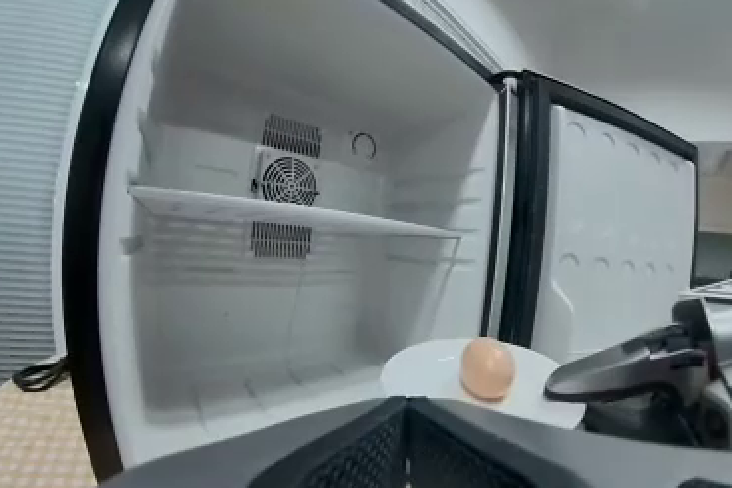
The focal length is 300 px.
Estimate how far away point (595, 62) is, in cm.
242.4
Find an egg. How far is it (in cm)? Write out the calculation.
Location: (488, 369)
Edge pixels: (460, 369), (516, 369)
Size in the image = 516 - 460 = 56 px
Real size ≈ 4.4 cm
Distance from the camera = focal length · real size / size in the image = 300 · 4.4 / 56 = 23.6 cm
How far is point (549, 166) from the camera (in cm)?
34.7
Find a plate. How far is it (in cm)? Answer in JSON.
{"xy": [434, 373], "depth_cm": 25.4}
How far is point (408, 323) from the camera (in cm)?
45.9
